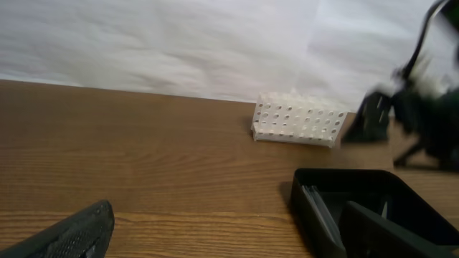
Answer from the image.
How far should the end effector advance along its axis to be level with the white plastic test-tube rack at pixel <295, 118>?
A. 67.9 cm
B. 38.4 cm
B
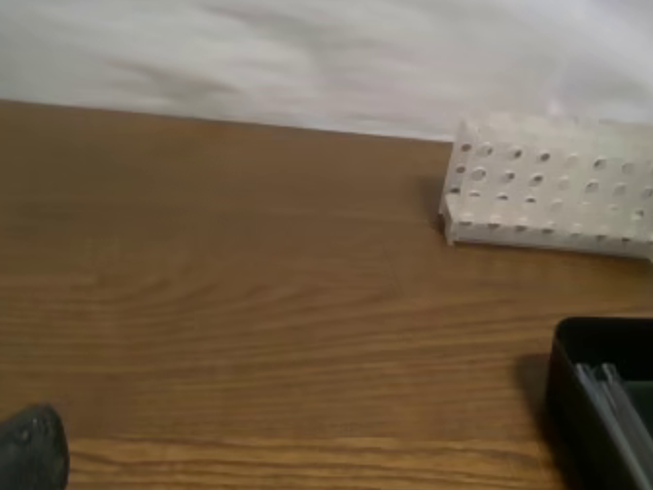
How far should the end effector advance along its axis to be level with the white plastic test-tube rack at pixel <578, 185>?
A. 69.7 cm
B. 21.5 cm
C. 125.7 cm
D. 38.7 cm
D
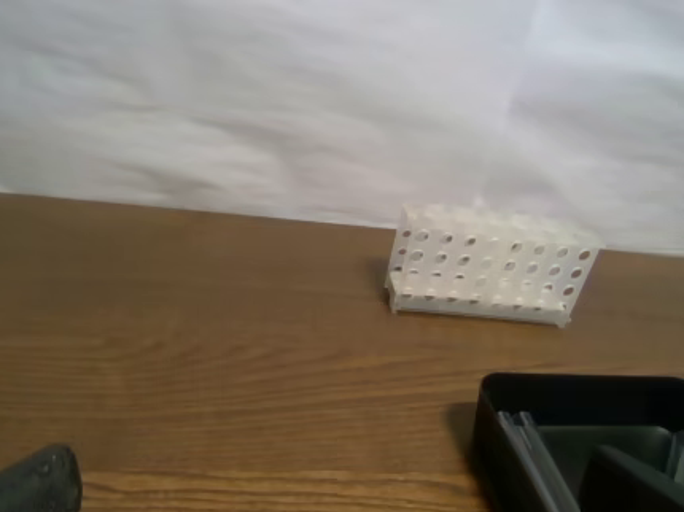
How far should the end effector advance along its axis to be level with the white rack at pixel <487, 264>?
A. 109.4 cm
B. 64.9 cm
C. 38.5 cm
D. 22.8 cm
C
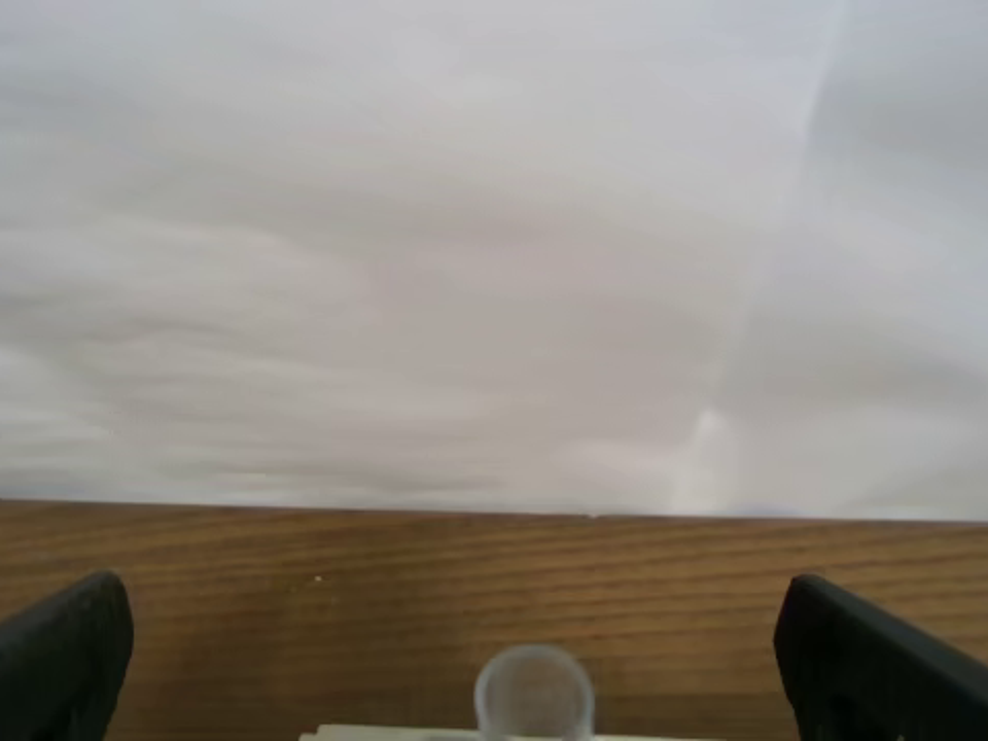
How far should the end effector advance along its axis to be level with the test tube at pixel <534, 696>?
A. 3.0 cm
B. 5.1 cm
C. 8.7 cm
C
